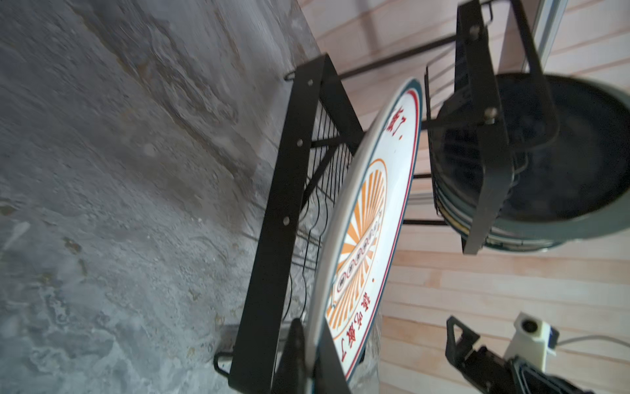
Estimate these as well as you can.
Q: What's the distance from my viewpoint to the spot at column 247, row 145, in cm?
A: 27.8 centimetres
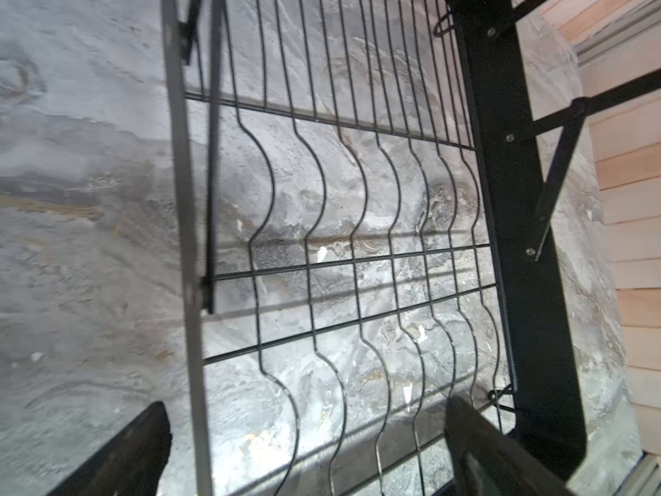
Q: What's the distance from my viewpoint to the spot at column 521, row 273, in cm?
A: 26.5 centimetres
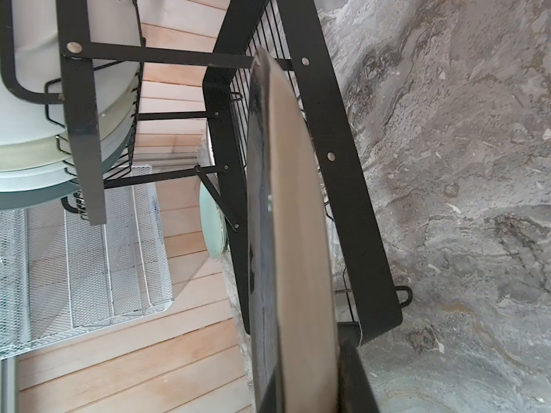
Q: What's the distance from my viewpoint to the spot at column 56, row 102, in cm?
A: 21.4 centimetres
